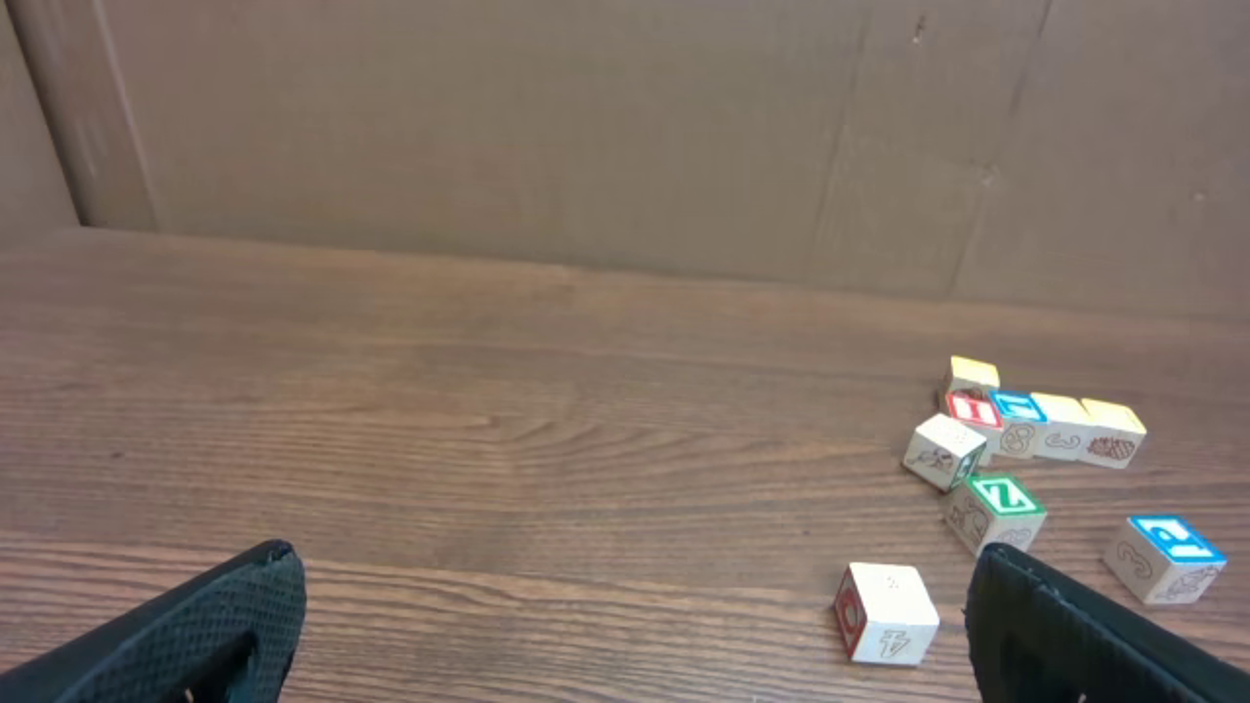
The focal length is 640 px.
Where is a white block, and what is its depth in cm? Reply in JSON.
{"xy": [889, 614], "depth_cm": 25.7}
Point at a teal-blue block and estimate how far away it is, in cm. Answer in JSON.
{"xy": [1163, 557], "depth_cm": 29.9}
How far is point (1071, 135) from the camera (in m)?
0.54
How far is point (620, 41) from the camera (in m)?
0.52
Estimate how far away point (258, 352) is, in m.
0.44
